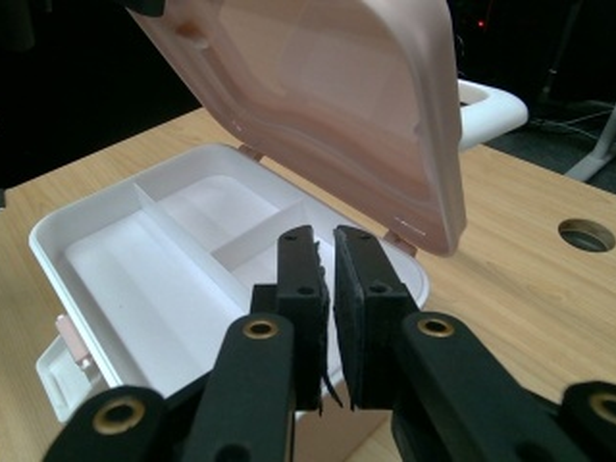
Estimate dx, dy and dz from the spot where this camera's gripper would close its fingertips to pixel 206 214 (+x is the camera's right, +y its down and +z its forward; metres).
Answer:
(-0.079, -0.019, 0.195)

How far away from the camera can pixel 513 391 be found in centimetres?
5.5

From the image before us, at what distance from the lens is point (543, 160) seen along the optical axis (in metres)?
1.65

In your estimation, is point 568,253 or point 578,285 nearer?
point 578,285

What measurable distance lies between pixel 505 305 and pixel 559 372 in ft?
0.21

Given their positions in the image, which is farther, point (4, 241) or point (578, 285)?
point (4, 241)

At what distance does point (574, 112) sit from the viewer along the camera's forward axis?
1872 mm

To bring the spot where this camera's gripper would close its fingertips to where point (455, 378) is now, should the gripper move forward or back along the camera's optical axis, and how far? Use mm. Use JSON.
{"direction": "back", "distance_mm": 55}

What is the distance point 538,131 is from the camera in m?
1.81

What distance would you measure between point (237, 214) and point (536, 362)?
25.2 centimetres

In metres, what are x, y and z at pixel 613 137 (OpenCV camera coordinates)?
(1.079, -0.332, 1.520)

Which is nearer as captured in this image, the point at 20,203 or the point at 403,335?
the point at 403,335

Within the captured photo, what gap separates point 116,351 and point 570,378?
31.4 cm

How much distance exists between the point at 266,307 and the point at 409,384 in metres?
0.03

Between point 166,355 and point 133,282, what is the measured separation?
0.206ft

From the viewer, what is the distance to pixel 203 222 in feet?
0.99

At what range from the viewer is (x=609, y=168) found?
160.1 centimetres

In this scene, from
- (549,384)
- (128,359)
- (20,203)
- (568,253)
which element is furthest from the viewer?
(20,203)

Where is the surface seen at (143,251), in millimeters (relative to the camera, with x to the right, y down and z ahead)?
(-112, 14, 279)

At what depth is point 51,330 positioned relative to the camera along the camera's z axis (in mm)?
361

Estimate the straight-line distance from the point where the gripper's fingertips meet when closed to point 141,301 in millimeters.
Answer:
174

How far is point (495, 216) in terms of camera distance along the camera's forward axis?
1.476 feet

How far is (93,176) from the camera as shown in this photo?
539 mm

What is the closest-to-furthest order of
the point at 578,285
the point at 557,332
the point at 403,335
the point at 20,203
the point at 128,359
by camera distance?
the point at 403,335 → the point at 128,359 → the point at 557,332 → the point at 578,285 → the point at 20,203

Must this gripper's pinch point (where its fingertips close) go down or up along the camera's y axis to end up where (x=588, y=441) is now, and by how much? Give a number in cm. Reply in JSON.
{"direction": "down", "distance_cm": 1.9}

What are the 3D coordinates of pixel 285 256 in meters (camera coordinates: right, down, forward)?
(-0.005, 0.006, 0.090)

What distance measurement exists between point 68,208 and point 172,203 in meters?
0.07
